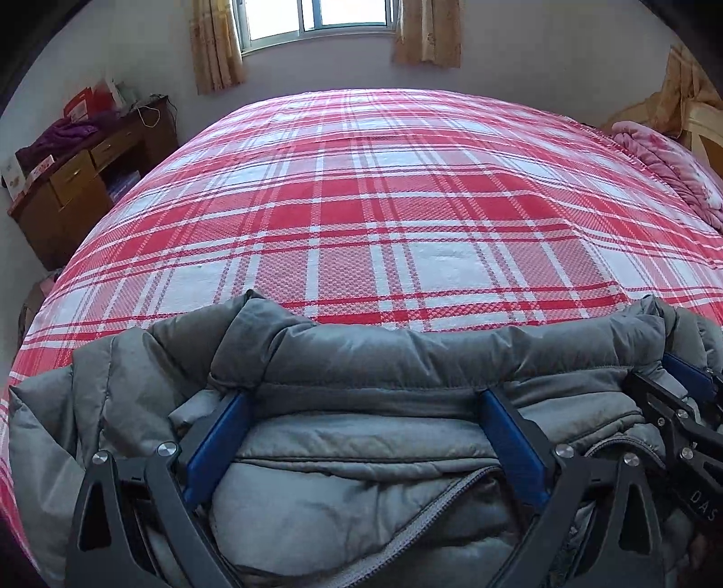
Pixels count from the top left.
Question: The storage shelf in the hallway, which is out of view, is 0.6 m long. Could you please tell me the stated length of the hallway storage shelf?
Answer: 0.6 m

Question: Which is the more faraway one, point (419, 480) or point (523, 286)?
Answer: Probably point (523, 286).

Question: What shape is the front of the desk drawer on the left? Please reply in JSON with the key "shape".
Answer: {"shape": "rectangular"}

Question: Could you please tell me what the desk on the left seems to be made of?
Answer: Brown wood

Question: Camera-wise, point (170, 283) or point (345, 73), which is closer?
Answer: Looks like point (170, 283).

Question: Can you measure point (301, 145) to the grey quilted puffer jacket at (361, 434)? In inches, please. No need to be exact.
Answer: About 14 inches, straight-line.

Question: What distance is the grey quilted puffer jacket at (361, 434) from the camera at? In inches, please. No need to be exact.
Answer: Roughly 3 inches from the viewpoint.

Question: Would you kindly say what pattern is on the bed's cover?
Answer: Red and white plaid

